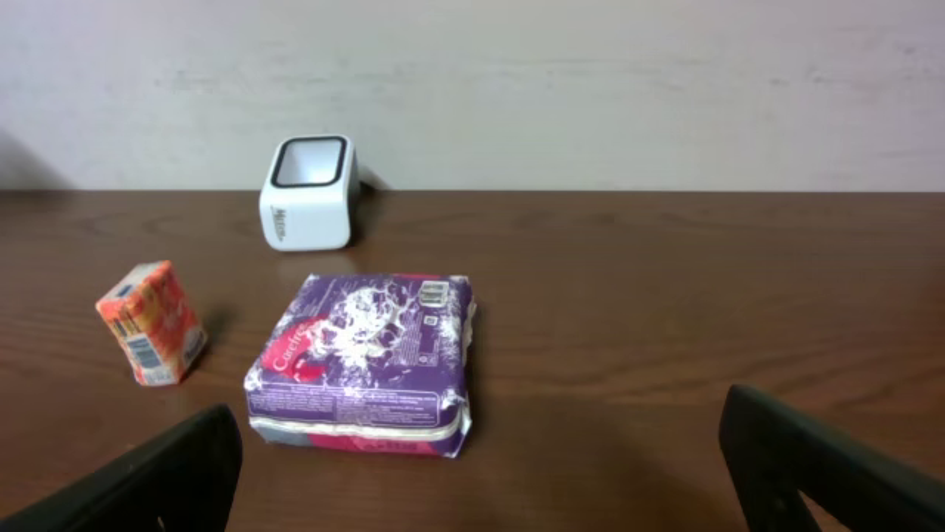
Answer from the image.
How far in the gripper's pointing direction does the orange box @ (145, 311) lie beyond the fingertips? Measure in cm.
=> 19.2 cm
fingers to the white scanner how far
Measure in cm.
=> 41.5 cm
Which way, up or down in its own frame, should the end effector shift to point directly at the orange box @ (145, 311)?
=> down
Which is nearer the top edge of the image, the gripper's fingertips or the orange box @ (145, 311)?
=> the orange box @ (145, 311)
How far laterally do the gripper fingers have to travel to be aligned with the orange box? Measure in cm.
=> left by 20.9 cm
